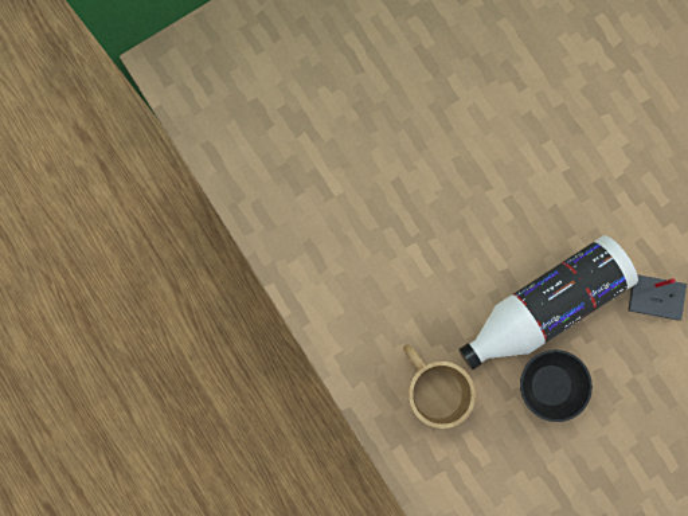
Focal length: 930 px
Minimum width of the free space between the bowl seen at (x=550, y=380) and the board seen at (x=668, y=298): 9 centimetres
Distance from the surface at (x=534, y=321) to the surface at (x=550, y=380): 10 centimetres
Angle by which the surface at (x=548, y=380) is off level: 0°
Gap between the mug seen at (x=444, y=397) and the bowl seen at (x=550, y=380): 6 centimetres
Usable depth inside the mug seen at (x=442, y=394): 6 centimetres
